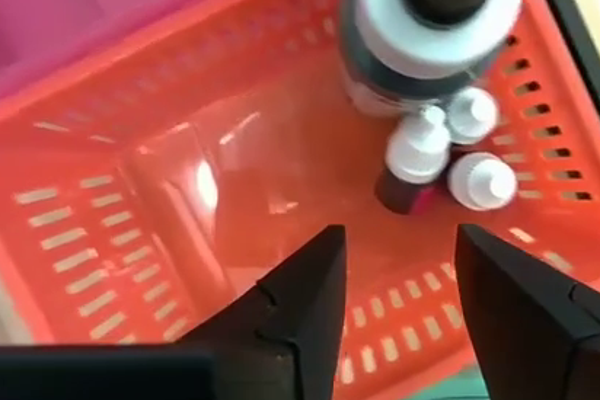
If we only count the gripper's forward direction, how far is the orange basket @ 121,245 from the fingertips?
1.6 in
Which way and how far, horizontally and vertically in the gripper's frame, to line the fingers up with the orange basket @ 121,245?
Left 3.6 in, then down 0.9 in
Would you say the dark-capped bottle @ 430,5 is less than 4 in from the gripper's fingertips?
Yep
